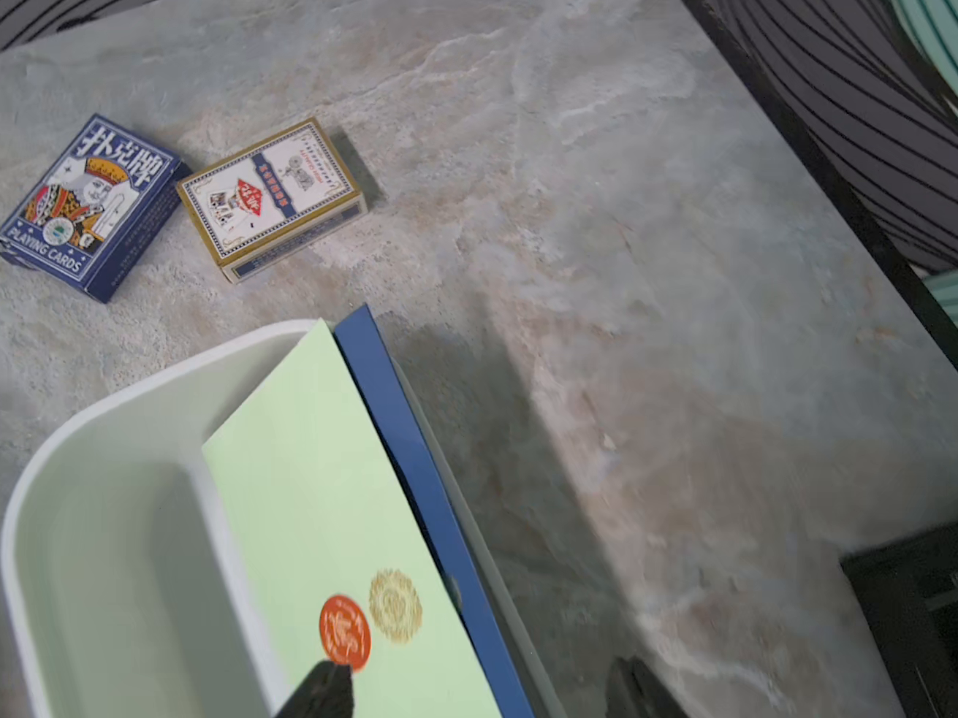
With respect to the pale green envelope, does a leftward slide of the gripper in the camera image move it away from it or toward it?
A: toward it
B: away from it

A

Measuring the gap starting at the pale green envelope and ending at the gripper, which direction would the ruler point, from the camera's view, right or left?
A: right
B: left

A

